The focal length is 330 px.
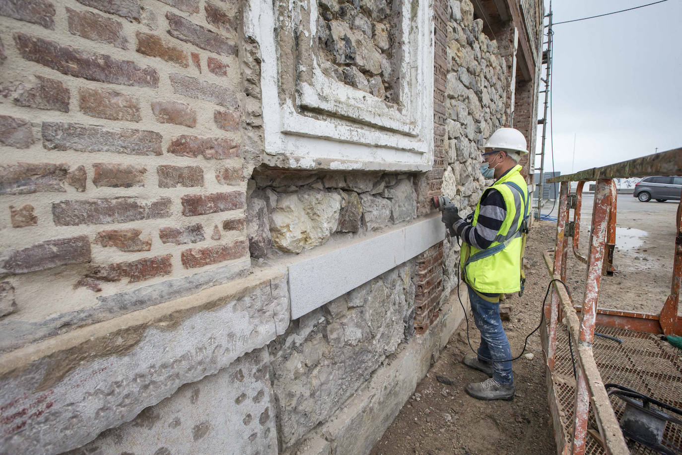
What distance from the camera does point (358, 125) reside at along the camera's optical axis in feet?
6.00

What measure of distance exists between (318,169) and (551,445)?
2.44 metres

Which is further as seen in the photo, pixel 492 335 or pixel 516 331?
pixel 516 331

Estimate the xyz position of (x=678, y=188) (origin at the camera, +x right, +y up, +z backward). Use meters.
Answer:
(16.91, 1.98, -16.45)

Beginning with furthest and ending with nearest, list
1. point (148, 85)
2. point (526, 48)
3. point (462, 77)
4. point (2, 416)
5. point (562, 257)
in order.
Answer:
1. point (526, 48)
2. point (462, 77)
3. point (562, 257)
4. point (148, 85)
5. point (2, 416)

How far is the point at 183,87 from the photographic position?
3.39ft

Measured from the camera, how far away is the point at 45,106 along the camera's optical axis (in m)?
0.78

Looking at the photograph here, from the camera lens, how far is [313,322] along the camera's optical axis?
5.67 feet

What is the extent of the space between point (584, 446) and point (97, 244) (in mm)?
2083

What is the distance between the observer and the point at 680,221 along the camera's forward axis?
7.11 feet

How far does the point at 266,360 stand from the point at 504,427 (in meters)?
2.07

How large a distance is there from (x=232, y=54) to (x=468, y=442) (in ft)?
8.89

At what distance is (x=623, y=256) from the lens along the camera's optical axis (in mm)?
6906

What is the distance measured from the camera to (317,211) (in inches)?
67.4

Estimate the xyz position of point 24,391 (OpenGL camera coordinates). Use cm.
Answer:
(-71, -37, -73)

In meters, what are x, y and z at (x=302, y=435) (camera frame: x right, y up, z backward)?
(-0.20, -1.07, -1.69)

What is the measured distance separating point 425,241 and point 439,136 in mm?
955

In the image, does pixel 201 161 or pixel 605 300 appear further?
pixel 605 300

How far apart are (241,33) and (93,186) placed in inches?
29.2

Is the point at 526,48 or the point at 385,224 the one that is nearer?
the point at 385,224

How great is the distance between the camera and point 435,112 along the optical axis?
2781mm

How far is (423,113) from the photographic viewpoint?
2.56m

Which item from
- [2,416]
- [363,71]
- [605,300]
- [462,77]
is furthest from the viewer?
[605,300]
